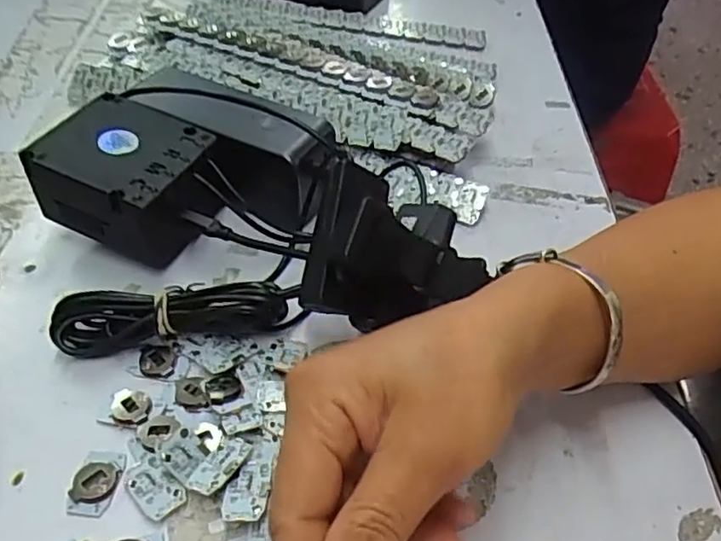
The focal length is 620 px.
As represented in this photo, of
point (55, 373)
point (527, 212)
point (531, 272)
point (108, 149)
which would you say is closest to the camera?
point (531, 272)

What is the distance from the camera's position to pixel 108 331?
1.064 ft

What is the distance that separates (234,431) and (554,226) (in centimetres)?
25.1

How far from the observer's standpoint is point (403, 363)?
203 millimetres

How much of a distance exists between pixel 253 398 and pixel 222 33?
334mm

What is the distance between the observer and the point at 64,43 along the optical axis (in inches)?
22.65

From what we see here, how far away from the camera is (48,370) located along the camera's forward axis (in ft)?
1.068

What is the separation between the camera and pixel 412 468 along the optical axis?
0.185 meters

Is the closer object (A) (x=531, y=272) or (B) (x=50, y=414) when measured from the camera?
(A) (x=531, y=272)

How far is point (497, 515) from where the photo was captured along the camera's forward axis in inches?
10.46

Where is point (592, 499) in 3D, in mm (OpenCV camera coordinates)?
(108, 106, 273)

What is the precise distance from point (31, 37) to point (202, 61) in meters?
0.183

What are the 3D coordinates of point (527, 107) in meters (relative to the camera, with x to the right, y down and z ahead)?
(0.134, -0.127, 0.498)

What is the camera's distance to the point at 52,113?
0.493 metres

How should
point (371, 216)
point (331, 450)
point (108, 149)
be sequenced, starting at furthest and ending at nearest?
point (108, 149), point (371, 216), point (331, 450)

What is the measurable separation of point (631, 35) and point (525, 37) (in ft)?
1.060

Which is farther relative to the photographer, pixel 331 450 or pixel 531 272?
pixel 531 272

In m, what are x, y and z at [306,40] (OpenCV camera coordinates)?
(-0.041, -0.184, 0.531)

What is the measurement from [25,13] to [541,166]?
47.9 cm

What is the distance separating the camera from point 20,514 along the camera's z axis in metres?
0.272

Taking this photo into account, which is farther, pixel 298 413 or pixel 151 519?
pixel 151 519

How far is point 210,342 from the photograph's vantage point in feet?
1.081

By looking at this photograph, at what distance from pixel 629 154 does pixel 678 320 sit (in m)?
0.772
